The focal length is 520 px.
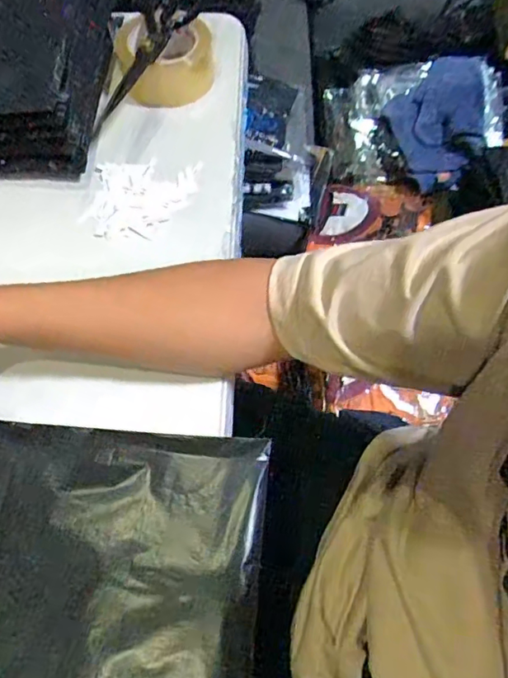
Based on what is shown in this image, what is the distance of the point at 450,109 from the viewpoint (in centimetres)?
98.0

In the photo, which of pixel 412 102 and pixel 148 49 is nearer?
pixel 148 49

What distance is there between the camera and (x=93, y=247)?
20.30 inches

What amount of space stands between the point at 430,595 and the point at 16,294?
387mm

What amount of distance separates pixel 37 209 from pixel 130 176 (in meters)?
0.10

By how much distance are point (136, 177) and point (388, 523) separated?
42.6 cm

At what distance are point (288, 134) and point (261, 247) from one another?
0.698ft

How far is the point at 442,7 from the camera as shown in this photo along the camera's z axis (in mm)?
1341

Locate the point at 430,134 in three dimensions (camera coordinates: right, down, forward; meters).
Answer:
(0.326, -0.378, 0.966)

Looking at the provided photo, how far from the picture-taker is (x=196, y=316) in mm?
393

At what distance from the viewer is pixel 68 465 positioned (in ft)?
1.31

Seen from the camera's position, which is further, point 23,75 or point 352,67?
point 352,67

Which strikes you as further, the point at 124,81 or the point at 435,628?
the point at 124,81

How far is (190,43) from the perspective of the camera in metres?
0.62

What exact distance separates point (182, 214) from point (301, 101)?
1.762ft

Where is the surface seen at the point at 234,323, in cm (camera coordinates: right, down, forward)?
(-1.5, -1.2, 39.6)

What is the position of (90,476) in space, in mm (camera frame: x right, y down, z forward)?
(-126, 106, 396)

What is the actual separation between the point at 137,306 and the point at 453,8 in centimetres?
142.0

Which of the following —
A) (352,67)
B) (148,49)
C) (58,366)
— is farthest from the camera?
(352,67)

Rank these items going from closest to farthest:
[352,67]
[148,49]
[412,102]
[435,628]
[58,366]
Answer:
[435,628]
[58,366]
[148,49]
[412,102]
[352,67]

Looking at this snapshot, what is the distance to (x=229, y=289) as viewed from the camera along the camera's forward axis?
400mm

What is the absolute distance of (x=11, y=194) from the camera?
54.3cm

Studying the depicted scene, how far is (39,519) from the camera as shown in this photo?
0.39m
